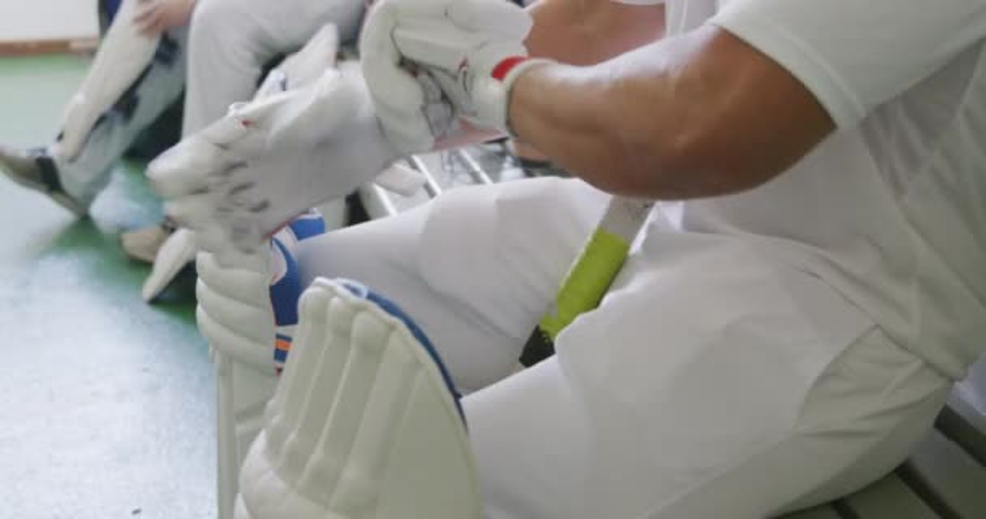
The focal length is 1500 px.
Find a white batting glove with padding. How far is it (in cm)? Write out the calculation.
Position in the image: (271, 164)
Endpoints: (167, 213), (375, 112)
Apparent span = √((375 - 167)² + (213 - 112)²) = 231 px
Physical span ≈ 20.0 cm
Depth = focal length · physical span / apparent span = 1500 · 20.0 / 231 = 129.9 cm
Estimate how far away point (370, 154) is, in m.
1.36
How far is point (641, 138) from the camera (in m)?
1.05
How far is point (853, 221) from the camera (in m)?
1.12
